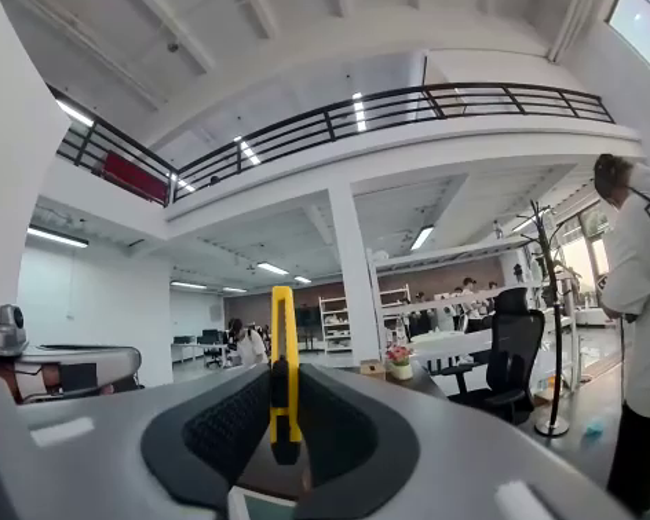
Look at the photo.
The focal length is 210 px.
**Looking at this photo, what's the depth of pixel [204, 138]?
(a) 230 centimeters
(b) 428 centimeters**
b

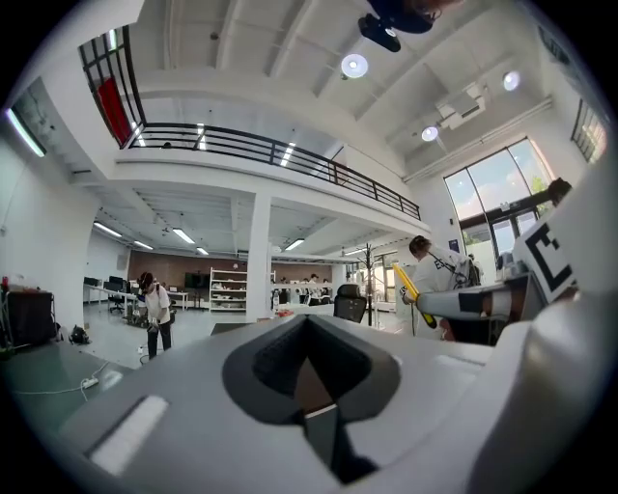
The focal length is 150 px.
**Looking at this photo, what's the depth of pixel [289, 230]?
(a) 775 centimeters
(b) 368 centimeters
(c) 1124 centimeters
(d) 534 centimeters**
b

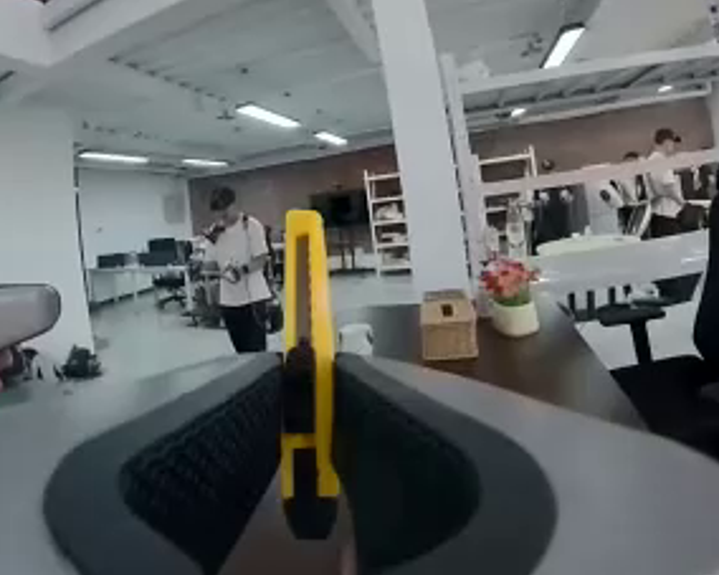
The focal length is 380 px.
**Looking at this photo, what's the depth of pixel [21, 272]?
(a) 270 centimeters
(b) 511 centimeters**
a

